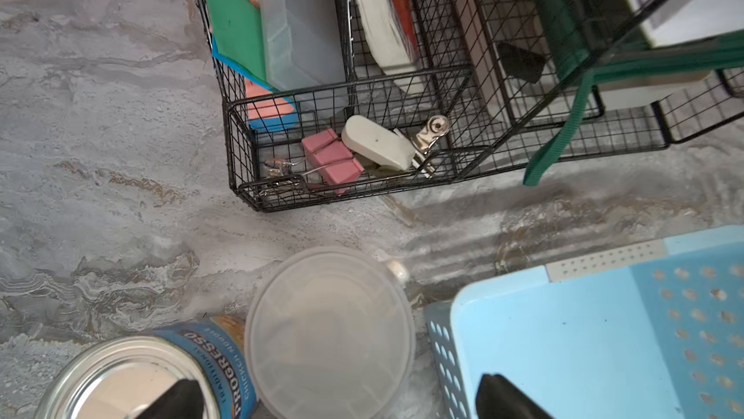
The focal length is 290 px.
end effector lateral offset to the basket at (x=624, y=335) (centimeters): right 24.2
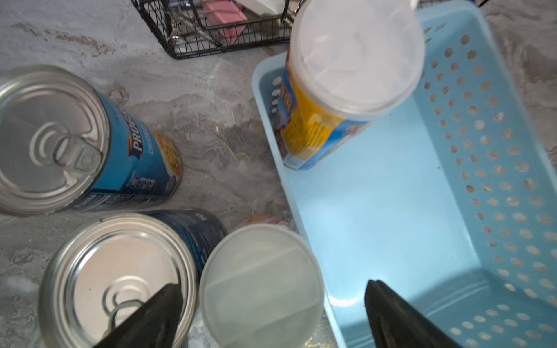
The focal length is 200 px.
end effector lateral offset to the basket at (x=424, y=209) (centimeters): right 18.0
